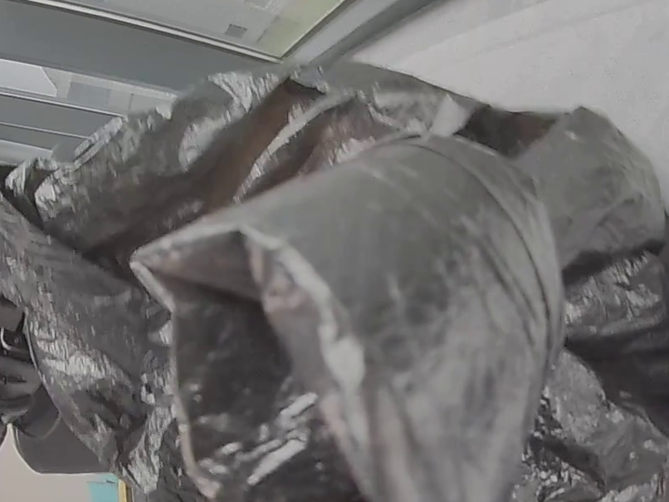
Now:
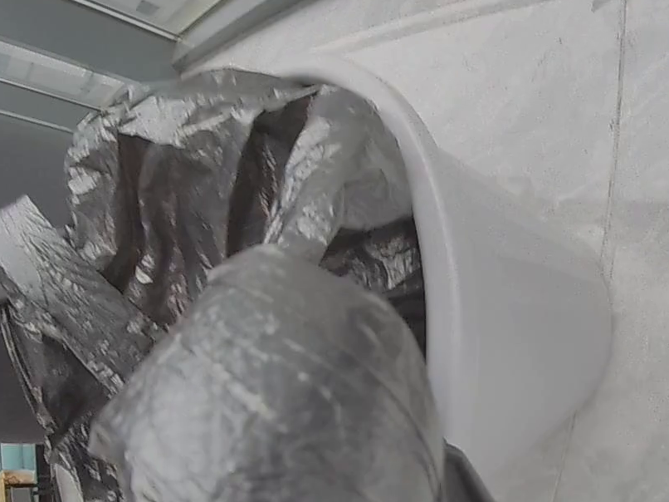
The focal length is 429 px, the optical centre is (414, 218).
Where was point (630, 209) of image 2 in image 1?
out of view
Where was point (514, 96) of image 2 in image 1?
out of view
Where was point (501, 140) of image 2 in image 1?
[660, 153]
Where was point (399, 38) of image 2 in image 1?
[528, 47]
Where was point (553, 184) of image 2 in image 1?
out of view
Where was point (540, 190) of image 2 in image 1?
out of view
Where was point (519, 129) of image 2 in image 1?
out of view
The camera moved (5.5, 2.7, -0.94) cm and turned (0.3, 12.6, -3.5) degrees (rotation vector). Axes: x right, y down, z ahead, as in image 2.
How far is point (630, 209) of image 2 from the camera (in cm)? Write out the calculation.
In image 1: out of view, so can't triangulate
Estimated depth ≈ 29.6 cm
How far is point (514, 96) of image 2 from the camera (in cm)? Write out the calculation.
In image 1: out of view, so can't triangulate
Estimated depth ≈ 37.7 cm
